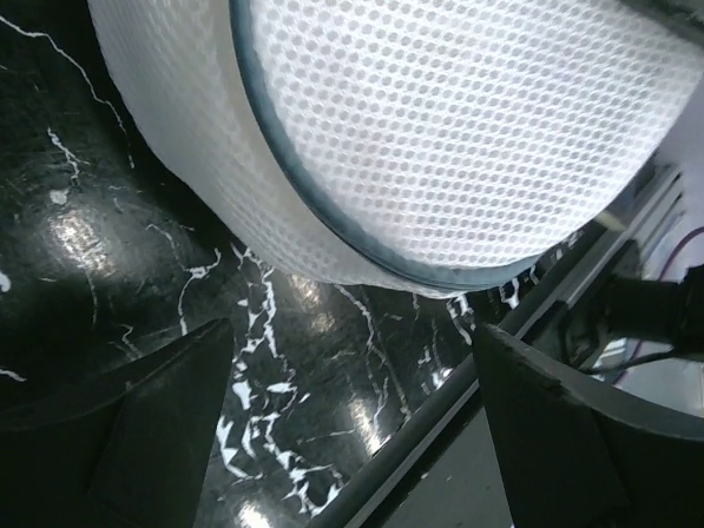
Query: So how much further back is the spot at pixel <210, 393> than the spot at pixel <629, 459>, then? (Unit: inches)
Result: 2.3
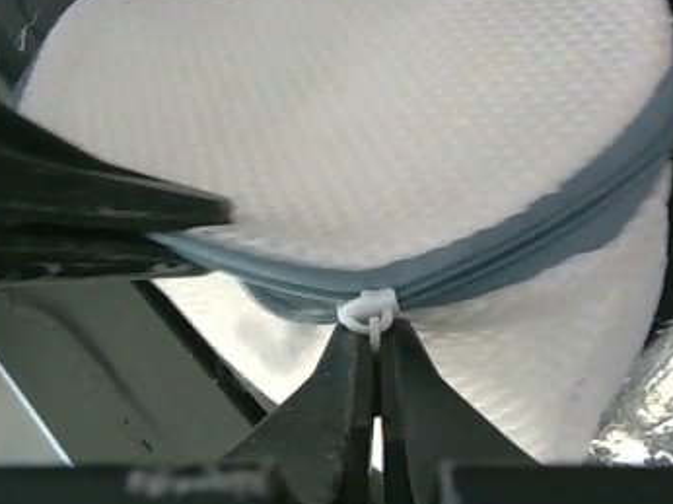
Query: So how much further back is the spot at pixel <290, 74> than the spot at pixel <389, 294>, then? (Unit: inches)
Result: 1.5
